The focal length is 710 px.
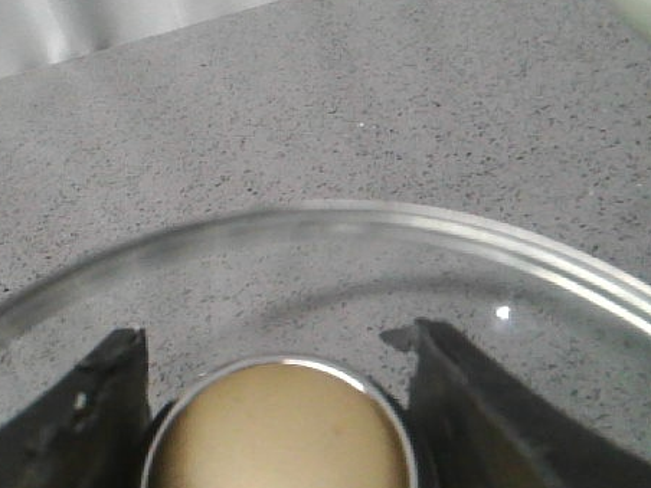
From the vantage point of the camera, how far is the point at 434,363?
0.336ft

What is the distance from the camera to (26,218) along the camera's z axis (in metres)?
0.398

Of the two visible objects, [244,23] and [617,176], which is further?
[244,23]

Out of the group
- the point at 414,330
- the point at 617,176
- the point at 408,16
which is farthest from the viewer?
the point at 408,16

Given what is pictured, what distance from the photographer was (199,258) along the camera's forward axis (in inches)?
12.76

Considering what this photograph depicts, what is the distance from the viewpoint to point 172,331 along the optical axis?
0.291 meters

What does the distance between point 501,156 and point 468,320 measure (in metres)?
0.096

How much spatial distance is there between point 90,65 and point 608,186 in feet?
1.380

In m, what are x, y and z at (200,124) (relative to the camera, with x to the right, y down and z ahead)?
(-0.076, -0.073, 0.425)

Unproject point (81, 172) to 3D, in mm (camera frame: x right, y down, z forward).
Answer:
(-148, -44, 422)

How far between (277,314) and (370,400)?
18.4 cm

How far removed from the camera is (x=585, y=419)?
0.703 feet

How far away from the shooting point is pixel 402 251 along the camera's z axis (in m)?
0.290

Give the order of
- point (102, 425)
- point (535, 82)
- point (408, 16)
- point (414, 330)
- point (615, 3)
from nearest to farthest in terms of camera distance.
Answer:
point (102, 425) → point (615, 3) → point (414, 330) → point (535, 82) → point (408, 16)

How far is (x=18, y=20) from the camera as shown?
556mm

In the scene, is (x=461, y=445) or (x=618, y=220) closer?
(x=461, y=445)

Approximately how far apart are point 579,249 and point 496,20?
0.203 m

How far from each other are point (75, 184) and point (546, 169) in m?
0.264

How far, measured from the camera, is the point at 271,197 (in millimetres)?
346

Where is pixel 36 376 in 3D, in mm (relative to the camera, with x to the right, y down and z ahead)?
(-120, 55, 293)

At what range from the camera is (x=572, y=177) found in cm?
29.5

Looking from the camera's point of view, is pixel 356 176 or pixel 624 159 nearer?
pixel 624 159
